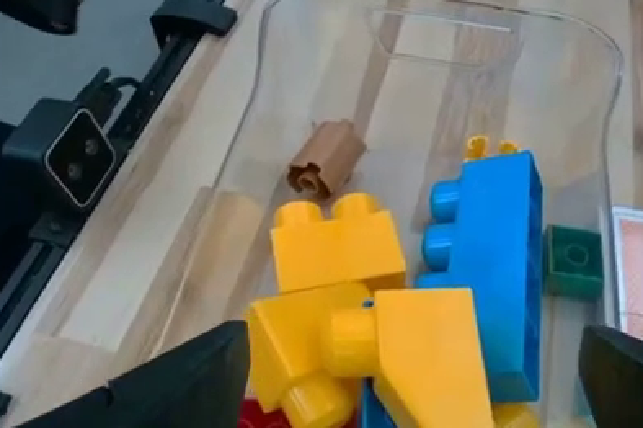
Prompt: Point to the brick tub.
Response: (335, 72)

